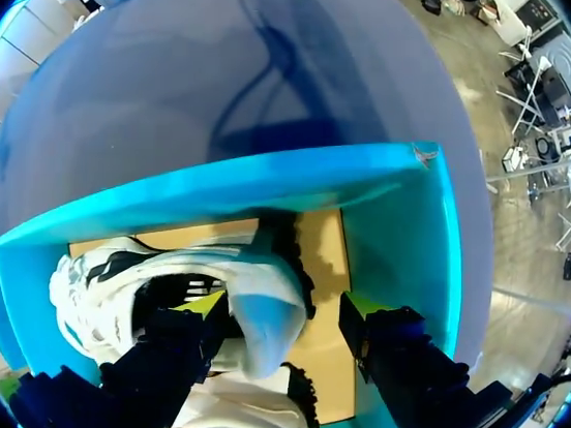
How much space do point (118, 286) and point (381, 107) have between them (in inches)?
11.31

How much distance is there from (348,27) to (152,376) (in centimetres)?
38.4

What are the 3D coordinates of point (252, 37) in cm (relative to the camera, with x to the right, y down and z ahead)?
(-4.2, -22.7, 21.3)

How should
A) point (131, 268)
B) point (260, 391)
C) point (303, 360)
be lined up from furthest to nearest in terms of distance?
point (303, 360)
point (260, 391)
point (131, 268)

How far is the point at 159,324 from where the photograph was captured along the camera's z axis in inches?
2.71

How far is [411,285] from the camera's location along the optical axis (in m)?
0.090

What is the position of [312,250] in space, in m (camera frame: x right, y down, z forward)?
(0.025, 0.033, 0.196)

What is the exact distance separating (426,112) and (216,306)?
0.973 feet

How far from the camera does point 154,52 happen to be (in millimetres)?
210

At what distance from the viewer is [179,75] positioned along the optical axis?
0.208 metres

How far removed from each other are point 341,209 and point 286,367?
169mm

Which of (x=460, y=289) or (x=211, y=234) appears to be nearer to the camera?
(x=460, y=289)

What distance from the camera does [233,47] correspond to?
0.211 metres

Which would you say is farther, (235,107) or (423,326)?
(235,107)

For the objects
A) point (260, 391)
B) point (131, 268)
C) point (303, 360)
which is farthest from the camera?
point (303, 360)

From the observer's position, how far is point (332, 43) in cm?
21.4

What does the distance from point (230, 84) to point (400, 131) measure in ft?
0.653

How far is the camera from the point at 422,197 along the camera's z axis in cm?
7.5

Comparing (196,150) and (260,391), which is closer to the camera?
(260,391)

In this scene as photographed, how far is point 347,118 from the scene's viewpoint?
0.209 m

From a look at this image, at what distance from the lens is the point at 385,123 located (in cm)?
21.0

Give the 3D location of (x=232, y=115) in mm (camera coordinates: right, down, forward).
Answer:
(-55, -103, 207)

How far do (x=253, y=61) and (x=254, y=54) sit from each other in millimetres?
13
